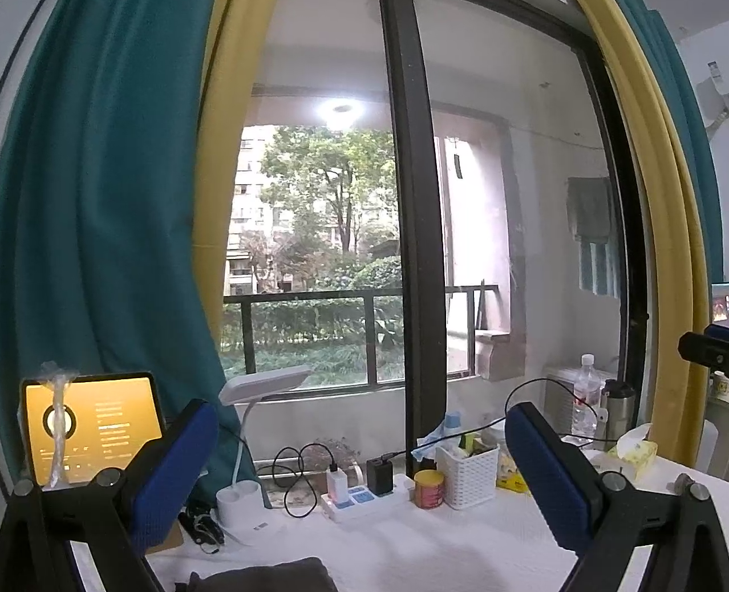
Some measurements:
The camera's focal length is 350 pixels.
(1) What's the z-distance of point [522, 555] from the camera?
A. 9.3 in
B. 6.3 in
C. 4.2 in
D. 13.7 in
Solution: D
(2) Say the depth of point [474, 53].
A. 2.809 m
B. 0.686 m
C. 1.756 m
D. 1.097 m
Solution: B
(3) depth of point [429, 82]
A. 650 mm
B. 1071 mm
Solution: A
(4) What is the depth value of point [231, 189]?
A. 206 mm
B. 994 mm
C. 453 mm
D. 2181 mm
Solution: C
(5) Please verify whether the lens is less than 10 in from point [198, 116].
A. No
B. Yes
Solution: A
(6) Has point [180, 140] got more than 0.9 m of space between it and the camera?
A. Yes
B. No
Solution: B
